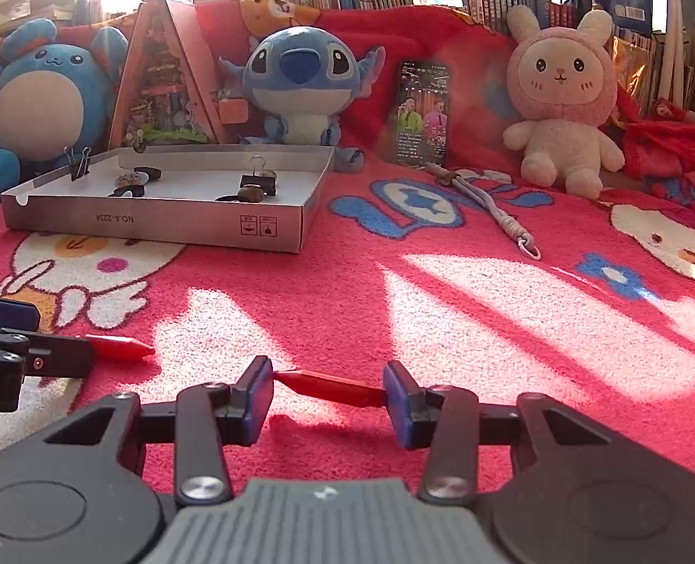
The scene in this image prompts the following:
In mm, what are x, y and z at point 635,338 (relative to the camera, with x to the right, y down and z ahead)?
(179, 37, 214)

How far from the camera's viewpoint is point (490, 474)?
134 mm

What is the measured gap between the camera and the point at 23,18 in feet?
1.41

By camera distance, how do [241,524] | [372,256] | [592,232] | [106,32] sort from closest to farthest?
[241,524] → [372,256] → [592,232] → [106,32]

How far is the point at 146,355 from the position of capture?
183 millimetres

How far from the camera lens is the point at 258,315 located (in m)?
0.23

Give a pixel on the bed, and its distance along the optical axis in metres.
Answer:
[529,336], 0.214 metres

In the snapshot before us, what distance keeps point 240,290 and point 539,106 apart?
47.4 centimetres

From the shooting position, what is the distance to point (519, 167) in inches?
20.96

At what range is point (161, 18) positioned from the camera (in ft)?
1.34

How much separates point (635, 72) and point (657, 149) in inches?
5.83

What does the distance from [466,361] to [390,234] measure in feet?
0.52

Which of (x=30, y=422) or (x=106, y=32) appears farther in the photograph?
(x=106, y=32)

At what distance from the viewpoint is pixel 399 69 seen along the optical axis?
0.55m

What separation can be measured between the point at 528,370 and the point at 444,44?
1.692ft

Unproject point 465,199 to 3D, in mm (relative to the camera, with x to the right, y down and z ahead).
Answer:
(124, -86, 423)

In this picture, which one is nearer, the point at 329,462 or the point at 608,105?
the point at 329,462

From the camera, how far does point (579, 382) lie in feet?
0.59
